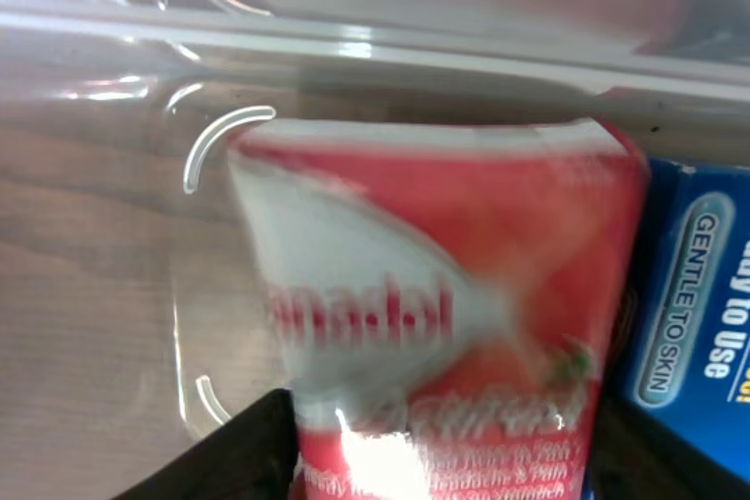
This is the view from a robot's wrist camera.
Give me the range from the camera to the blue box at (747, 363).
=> Roughly 9.0 centimetres.
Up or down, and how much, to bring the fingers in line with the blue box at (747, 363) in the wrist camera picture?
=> 1.2 centimetres up.
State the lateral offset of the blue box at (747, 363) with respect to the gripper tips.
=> 6.5 centimetres right.
